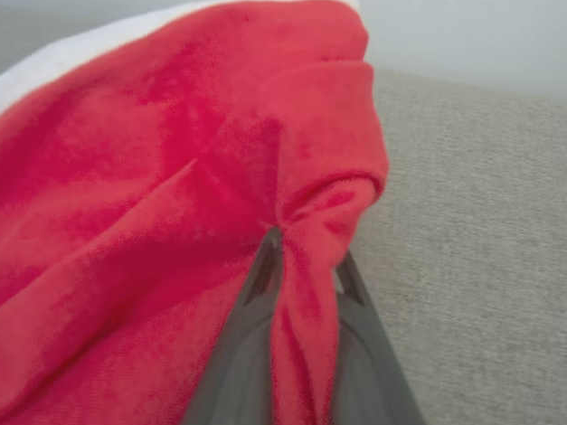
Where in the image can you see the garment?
[42,248]

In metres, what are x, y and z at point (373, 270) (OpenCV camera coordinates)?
(0.032, 0.020, 0.155)

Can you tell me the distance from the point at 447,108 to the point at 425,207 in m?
0.075

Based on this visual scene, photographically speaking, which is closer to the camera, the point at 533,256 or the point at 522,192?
the point at 533,256

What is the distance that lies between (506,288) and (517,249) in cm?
2.0

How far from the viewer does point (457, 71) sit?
38.9 centimetres

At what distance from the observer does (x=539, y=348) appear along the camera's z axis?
0.135 meters

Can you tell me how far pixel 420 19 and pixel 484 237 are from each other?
267 millimetres

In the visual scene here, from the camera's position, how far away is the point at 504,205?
175mm

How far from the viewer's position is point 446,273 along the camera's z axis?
15.3 cm

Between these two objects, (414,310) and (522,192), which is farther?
(522,192)

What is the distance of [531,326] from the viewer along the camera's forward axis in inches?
5.48

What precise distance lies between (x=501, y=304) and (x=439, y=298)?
2.1 centimetres

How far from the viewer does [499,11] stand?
34.3 cm

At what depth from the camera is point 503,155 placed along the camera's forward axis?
19.7 cm

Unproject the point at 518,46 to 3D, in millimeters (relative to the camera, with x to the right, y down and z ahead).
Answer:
(198, -141, 358)

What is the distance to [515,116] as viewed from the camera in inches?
8.66
